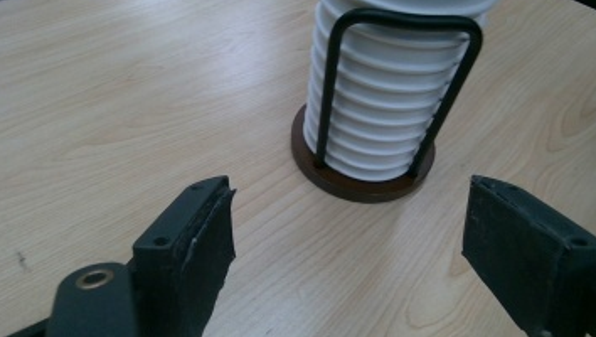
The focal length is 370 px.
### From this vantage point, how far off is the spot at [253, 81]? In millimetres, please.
322 millimetres

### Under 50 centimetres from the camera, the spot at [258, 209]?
yes

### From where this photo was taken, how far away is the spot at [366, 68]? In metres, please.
0.182 metres

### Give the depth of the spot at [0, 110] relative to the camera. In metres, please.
0.283 metres

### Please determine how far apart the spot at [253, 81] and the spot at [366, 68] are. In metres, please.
0.159 metres

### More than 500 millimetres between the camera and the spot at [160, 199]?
no

